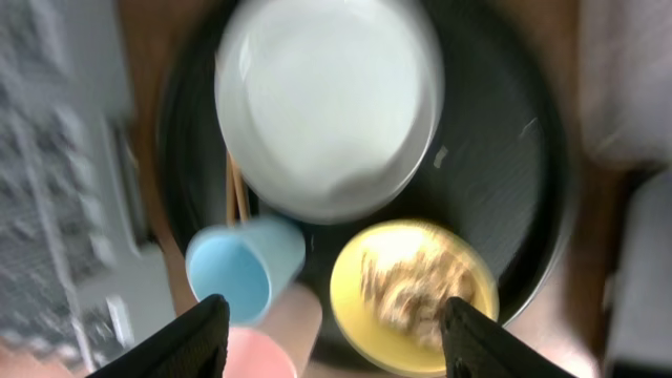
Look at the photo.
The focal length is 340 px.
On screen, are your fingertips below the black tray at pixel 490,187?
yes
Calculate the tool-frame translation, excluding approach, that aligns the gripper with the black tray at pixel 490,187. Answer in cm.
11.7 cm to the right / 3.4 cm down
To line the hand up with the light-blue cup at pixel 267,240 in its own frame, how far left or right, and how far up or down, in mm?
53 mm to the left / 79 mm down
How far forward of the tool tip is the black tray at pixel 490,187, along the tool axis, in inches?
about 6.3 in
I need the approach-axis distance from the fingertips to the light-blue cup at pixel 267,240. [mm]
about 156 mm
